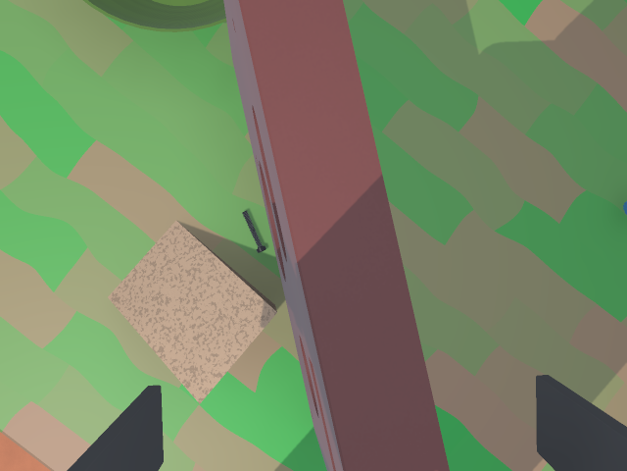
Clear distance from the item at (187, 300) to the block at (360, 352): 0.5 centimeters
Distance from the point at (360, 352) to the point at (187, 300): 14.7 centimeters
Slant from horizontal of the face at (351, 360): 0 degrees
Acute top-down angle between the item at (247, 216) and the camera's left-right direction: 66 degrees
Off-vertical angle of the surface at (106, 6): 39 degrees
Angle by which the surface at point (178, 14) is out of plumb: 42 degrees
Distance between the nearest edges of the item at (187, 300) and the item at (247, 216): 1.4 centimeters
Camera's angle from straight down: 6 degrees
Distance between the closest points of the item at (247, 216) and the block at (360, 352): 0.4 centimeters
